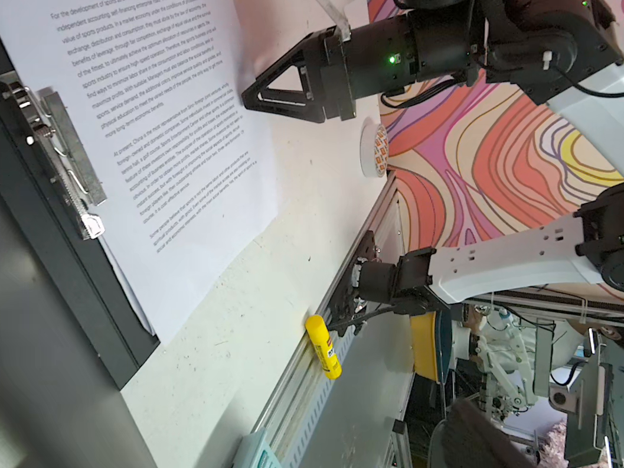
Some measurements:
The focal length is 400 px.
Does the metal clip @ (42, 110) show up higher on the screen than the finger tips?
yes
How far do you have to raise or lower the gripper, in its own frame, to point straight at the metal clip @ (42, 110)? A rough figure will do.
30 millimeters up
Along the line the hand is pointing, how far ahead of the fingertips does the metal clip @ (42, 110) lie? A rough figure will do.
169 millimeters
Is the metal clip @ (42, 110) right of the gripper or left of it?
left
